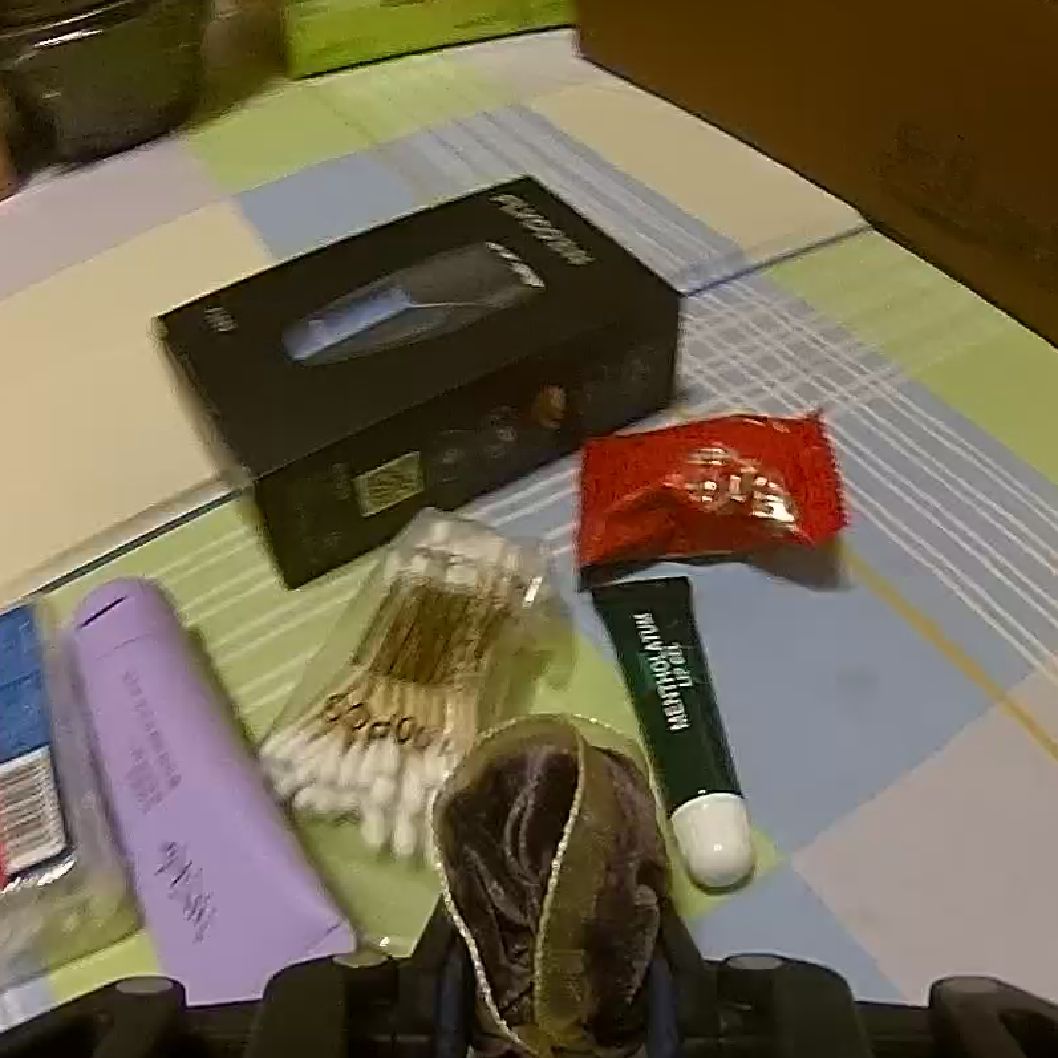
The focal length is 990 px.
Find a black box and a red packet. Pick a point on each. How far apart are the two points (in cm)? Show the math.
Black box: at (416, 363), depth ≈ 23.6 cm
Red packet: at (740, 482), depth ≈ 23.1 cm
Gap across the image ≈ 8.5 cm
Depth gap = 23.6 - 23.1 = 0.5 cm
Straight-line distance = √(gap across the image² + depth gap²) = √(8.5² + 0.5²) = 8.5 cm
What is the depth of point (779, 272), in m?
0.33
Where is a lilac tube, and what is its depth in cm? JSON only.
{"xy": [231, 896], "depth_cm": 17.9}
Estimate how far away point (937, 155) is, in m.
0.30
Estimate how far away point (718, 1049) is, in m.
0.10
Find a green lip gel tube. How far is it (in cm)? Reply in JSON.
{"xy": [651, 627], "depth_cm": 22.9}
